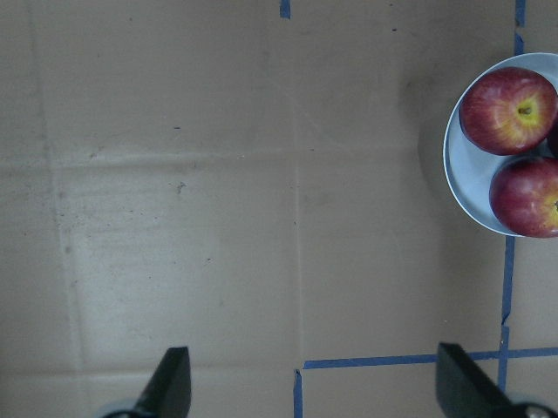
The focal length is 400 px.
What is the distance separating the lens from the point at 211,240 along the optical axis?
43.2 cm

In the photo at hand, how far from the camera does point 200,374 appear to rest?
45.5 cm

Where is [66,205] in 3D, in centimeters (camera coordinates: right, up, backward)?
(-22.8, 0.0, -42.2)

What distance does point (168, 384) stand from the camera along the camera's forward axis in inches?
4.68

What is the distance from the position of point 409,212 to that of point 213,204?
210mm

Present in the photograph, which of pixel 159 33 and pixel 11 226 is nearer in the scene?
pixel 159 33

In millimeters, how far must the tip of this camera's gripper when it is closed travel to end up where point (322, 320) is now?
299

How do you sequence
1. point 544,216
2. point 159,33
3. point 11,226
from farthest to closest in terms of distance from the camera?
point 11,226 > point 159,33 > point 544,216

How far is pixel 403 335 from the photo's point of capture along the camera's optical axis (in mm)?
455

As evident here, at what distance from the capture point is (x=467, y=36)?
40.6cm

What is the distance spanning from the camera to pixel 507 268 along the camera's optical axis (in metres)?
0.45

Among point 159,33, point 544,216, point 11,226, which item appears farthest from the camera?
point 11,226

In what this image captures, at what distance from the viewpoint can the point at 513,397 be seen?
0.47 metres

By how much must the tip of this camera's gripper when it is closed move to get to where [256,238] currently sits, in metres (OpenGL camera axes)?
(-0.040, 0.026, -0.273)

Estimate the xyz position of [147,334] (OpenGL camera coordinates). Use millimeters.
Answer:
(-151, -143, -446)

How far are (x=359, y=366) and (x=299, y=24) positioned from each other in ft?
1.23

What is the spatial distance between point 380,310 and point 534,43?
0.32 meters

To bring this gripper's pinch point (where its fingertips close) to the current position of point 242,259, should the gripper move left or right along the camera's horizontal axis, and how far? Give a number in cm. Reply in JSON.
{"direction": "left", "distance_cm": 5.6}

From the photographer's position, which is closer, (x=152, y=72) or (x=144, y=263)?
(x=152, y=72)

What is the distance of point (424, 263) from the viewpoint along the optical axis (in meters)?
0.44

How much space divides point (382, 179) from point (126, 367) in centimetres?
35.1

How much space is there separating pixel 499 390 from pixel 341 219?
32.2 centimetres

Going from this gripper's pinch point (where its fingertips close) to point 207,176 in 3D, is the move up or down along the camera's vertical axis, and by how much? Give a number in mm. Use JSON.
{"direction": "up", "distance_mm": 91}

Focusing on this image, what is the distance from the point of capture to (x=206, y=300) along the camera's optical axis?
44.2cm

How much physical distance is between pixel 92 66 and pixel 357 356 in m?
0.42

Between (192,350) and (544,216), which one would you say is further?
(192,350)

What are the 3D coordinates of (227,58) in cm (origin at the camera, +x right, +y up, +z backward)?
(-5.6, 14.8, -40.3)
